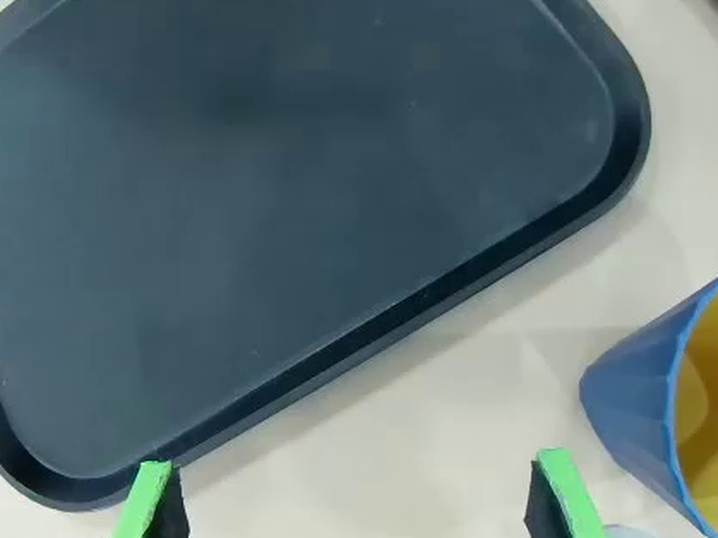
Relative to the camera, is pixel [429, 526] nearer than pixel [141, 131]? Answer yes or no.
Yes.
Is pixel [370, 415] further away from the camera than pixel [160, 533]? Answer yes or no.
Yes.
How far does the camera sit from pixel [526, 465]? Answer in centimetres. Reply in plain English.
23.9 cm, roughly.
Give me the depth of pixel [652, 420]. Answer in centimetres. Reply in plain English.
The depth is 14.0 cm.
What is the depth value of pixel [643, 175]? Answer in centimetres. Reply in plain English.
It's about 25.4 cm away.
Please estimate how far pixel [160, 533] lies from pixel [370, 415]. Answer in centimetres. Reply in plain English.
About 14.2 cm.
